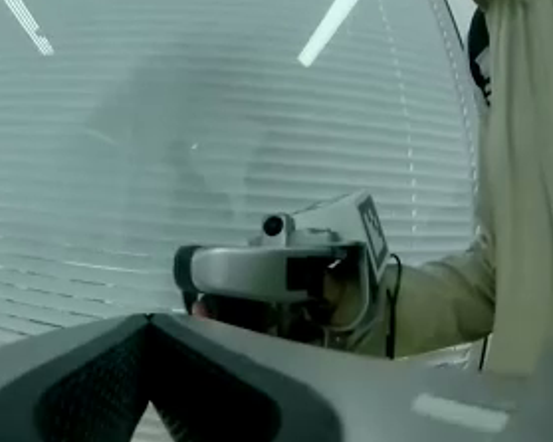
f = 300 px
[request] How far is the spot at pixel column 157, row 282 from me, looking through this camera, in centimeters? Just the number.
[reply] 37.7
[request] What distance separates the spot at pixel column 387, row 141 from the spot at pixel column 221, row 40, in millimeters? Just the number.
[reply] 307
